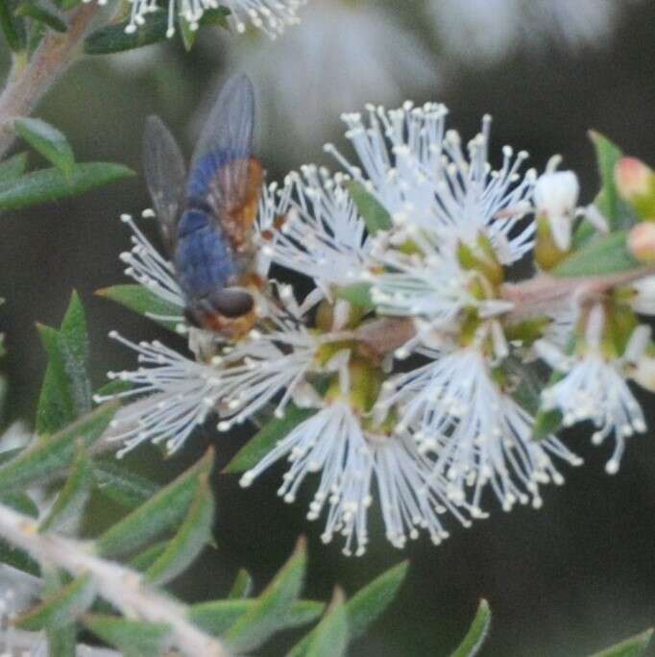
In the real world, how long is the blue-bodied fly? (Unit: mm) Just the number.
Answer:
15
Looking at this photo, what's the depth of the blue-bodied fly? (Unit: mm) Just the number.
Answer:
131
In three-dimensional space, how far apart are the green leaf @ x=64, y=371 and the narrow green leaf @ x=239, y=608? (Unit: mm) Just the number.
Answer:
26
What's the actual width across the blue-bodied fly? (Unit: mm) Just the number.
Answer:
6
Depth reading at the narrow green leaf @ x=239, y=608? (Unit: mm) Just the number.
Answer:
106
